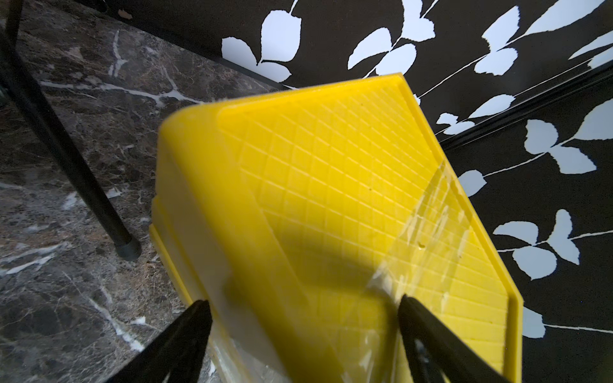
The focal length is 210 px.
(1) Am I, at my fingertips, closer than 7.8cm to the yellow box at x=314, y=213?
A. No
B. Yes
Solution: B.
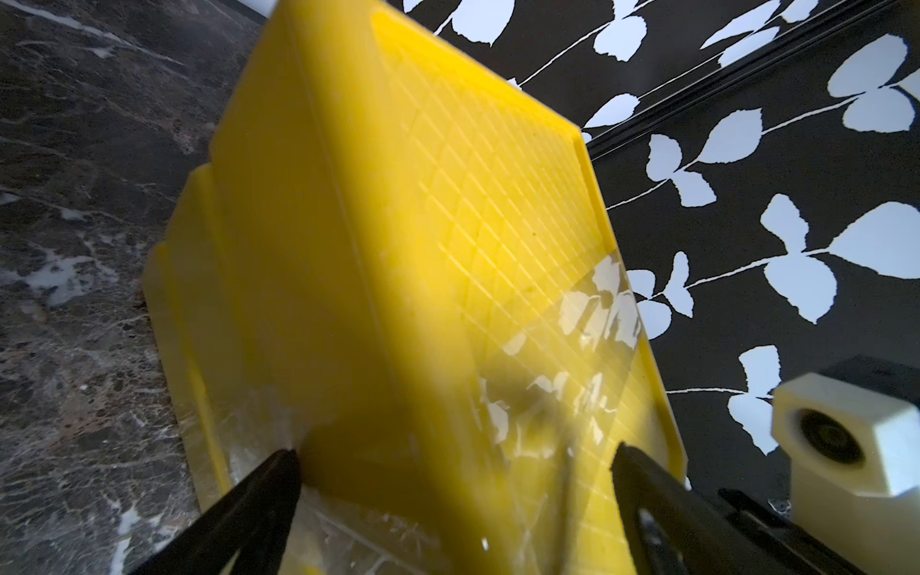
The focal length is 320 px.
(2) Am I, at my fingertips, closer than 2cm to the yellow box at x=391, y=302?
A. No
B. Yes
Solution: A.
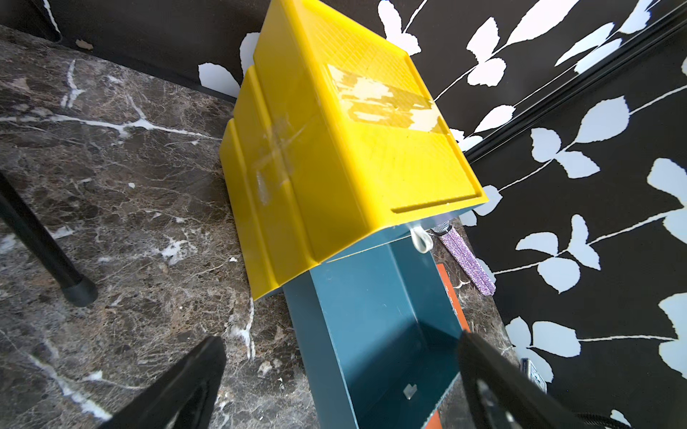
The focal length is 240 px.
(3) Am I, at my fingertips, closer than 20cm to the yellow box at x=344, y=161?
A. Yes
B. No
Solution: A.
